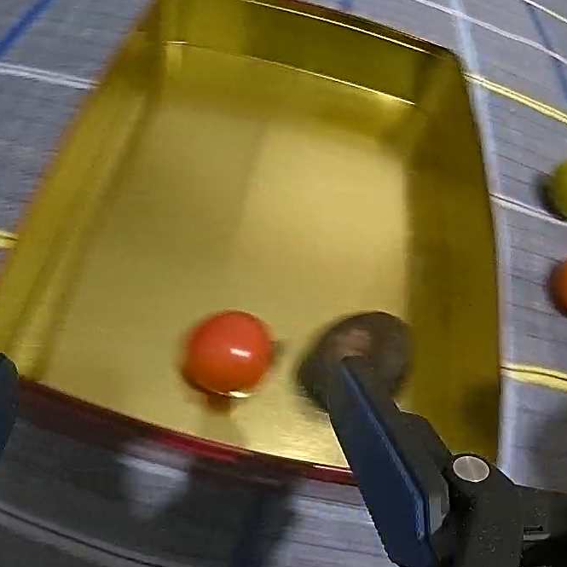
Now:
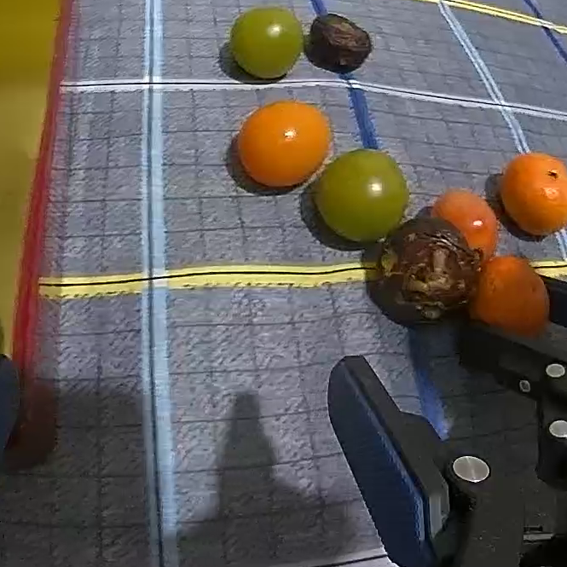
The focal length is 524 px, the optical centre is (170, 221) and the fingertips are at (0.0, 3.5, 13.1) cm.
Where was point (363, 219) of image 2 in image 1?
out of view
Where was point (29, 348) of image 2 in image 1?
[495, 415]
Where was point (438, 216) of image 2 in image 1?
out of view
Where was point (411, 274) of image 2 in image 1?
out of view
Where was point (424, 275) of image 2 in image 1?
out of view
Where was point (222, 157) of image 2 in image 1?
[544, 279]
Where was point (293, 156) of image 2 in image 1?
out of view
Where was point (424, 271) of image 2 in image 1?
out of view
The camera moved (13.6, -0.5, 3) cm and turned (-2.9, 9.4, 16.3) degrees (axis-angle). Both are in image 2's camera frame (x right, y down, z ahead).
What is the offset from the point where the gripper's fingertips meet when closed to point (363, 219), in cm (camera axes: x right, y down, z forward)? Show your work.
Match in image 1: out of view, so can't triangulate
Estimated depth ≈ 18.5 cm
Right of the camera ≈ 7.2 cm
Down from the camera ≈ -0.1 cm
From the fingertips = (right, down, depth) − fingertips = (7.2, -0.1, 18.5) − (0.0, 3.5, 13.1) = (7.2, -3.6, 5.4) cm
Between the fingers? no
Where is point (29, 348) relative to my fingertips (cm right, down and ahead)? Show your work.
Match in image 1: (495, 415)
Lens distortion: too large to triangulate
Estimated depth ≈ 13.4 cm
Right of the camera ≈ -3.8 cm
Down from the camera ≈ 3.4 cm
From the fingertips = (right, down, depth) − fingertips = (-3.8, 3.4, 13.4) − (0.0, 3.5, 13.1) = (-3.8, -0.1, 0.3) cm
Between the fingers? maybe
